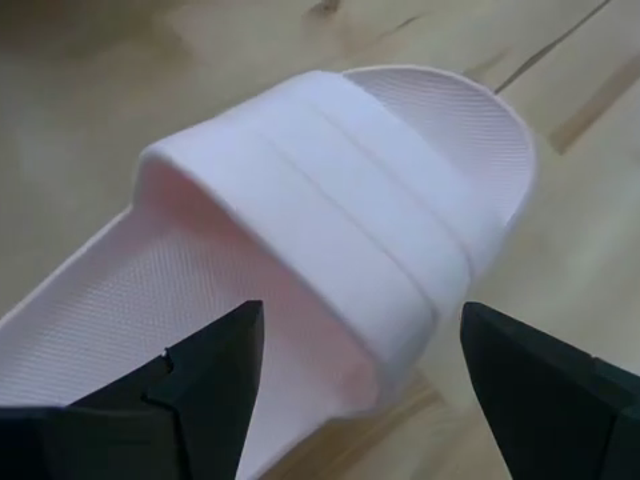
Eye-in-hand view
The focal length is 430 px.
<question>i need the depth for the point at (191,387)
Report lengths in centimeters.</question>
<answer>Maybe 6.3 cm.</answer>
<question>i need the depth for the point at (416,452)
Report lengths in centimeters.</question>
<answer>Maybe 15.6 cm.</answer>
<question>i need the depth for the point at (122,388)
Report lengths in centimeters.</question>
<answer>Maybe 6.3 cm.</answer>
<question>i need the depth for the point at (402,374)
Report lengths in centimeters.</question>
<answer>Maybe 10.7 cm.</answer>
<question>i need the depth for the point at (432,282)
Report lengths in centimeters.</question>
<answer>Maybe 11.5 cm.</answer>
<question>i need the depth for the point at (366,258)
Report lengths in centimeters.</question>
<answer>Maybe 10.6 cm.</answer>
